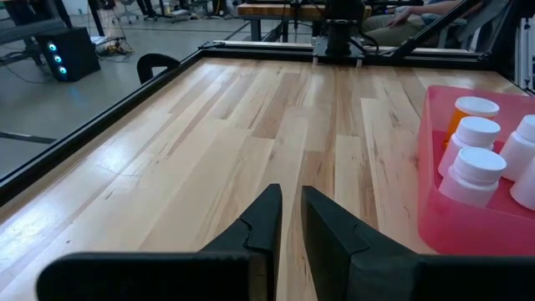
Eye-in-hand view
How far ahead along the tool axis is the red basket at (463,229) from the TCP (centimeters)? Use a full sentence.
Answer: Depth-wise, along the approach, the red basket at (463,229) lies in front of the fingers by 8.7 cm.
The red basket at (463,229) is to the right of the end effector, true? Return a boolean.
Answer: true
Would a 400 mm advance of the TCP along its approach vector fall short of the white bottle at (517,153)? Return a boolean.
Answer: false
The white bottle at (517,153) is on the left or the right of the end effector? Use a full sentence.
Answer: With respect to the fingers, the white bottle at (517,153) is located on the right.
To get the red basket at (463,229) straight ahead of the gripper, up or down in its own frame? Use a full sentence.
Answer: To aim directly at the red basket at (463,229), the end effector must shift, in its own frame, down.
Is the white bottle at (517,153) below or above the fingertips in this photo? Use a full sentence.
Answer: The white bottle at (517,153) appears above the fingertips in the photo.
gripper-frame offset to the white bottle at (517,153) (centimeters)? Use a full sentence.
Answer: Measured from the fingertips in the end effector's frame, the white bottle at (517,153) lies 27.8 cm to the right, 5.1 cm down and 19.8 cm forward.
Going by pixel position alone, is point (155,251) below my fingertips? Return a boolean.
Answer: True.
